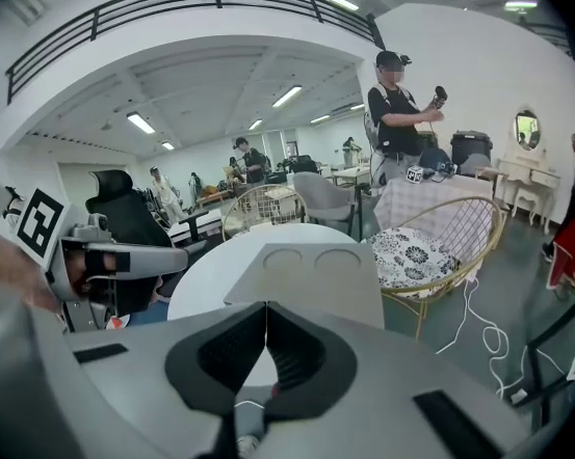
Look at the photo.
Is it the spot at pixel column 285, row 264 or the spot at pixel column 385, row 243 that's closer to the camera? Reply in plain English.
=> The spot at pixel column 285, row 264 sits closer.
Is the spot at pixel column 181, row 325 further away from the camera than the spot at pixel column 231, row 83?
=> No.
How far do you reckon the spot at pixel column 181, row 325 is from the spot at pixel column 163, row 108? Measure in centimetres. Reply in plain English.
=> I get 409.2 centimeters.
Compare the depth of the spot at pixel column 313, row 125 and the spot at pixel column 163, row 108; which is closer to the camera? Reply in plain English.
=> the spot at pixel column 163, row 108
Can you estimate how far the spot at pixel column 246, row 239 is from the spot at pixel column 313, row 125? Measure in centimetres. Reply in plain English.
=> Somewhere around 619.8 centimeters.
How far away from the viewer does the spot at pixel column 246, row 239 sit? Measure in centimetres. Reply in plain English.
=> The camera is 54.9 centimeters from the spot at pixel column 246, row 239.
